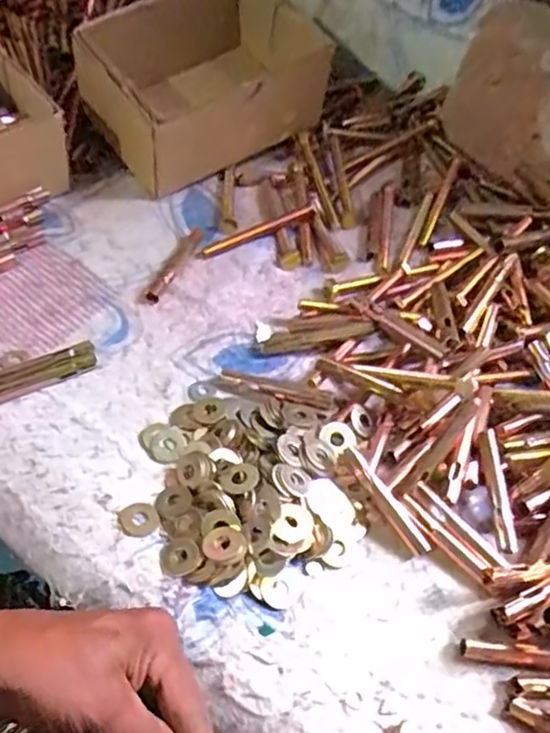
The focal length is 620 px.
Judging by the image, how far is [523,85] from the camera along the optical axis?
622 millimetres

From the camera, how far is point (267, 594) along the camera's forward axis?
362mm

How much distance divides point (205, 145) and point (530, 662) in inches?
18.37

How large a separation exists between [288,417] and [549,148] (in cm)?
37.1

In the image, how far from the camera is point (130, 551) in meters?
0.368

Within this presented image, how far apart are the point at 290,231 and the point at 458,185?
0.557ft

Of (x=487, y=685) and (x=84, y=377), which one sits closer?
(x=487, y=685)

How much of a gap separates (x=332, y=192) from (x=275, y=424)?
0.892ft

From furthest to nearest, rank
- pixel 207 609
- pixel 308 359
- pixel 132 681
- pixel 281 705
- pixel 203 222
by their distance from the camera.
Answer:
pixel 203 222 > pixel 308 359 > pixel 207 609 > pixel 281 705 > pixel 132 681

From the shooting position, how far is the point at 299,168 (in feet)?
2.057

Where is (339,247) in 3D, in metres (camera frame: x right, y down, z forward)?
(0.052, -0.093, 0.582)

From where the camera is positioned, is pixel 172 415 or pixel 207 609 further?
pixel 172 415

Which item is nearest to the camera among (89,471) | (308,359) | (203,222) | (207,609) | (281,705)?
(281,705)

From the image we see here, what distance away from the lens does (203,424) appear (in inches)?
17.18

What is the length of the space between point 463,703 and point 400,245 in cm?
38.9

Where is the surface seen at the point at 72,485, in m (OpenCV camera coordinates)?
(-0.135, 0.080, 0.392)

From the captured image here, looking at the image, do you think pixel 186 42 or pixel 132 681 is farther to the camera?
pixel 186 42

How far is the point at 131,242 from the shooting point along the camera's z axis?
1.773ft

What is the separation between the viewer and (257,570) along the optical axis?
14.19 inches

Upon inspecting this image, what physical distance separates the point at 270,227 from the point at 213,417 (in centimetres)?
19.8

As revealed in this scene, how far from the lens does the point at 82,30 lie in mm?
574

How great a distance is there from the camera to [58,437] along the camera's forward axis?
1.370 ft

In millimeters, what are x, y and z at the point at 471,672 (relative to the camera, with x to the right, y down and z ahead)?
(117, 183, 351)
